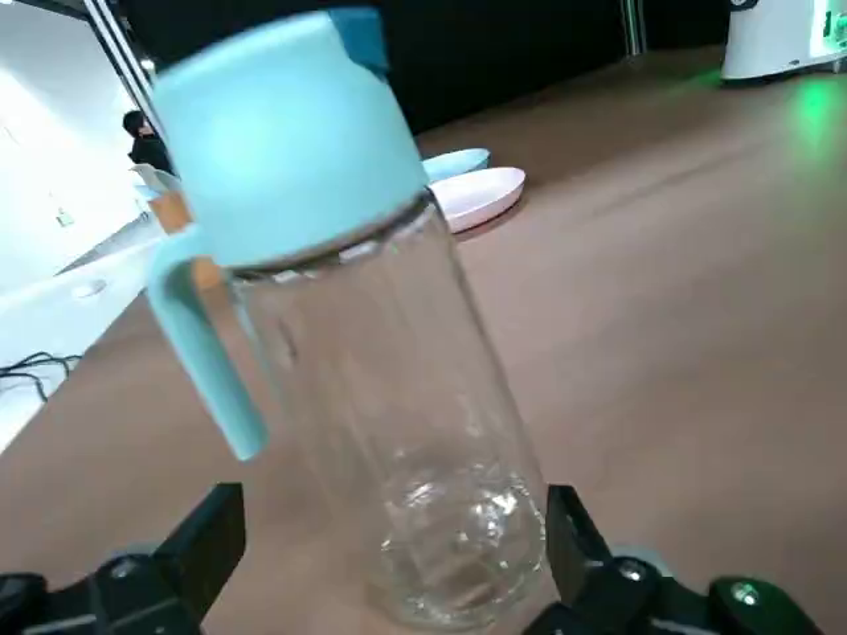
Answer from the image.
Of the jar @ (396, 437) and the lid @ (286, 132), which lies nearer to the camera?
(A) the lid
(B) the jar
A

How wide must the gripper open to fit around the lid @ (286, 132)?
(A) 3 cm
(B) 6 cm
(C) 13 cm
B

How far is the lid @ (286, 132) away from the jar @ (396, 437)?
(A) 5 cm
(B) 17 cm
(C) 32 cm
(D) 9 cm
D

